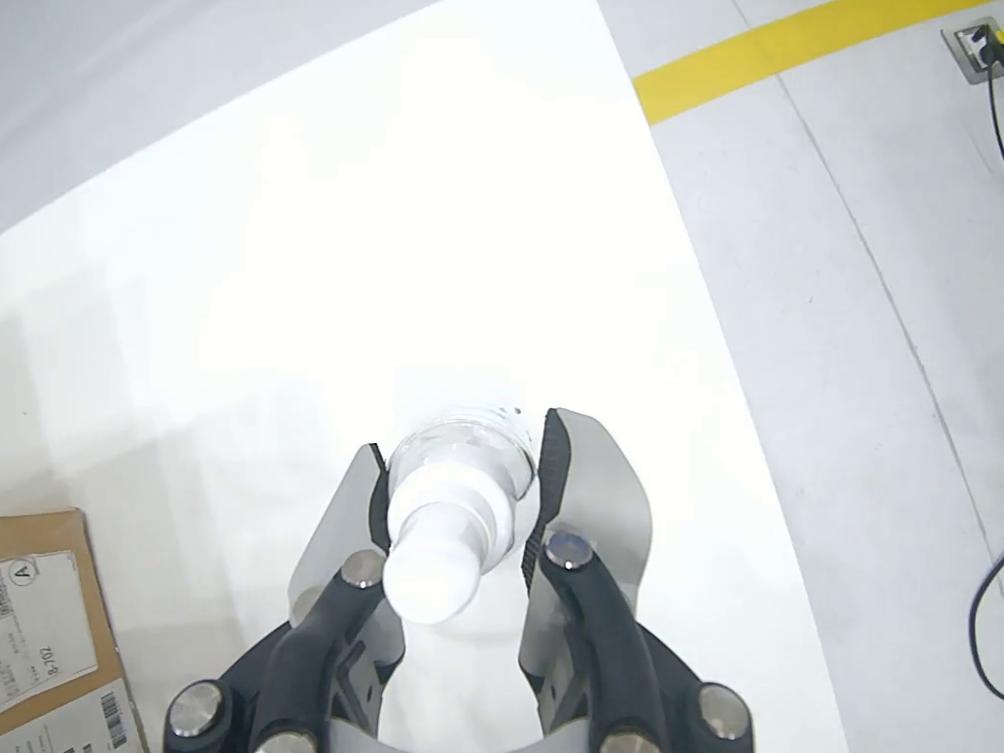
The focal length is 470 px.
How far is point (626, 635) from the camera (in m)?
0.073
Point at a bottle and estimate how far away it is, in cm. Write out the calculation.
Location: (462, 475)
Edges: (388, 513), (514, 520)
Span in the image = √((514 - 388)² + (520 - 513)²) = 126 px
Physical span ≈ 2.5 cm
Depth = focal length · physical span / span in the image = 470 · 2.5 / 126 = 9.3 cm
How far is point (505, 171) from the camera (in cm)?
25.5
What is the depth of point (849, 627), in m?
0.716
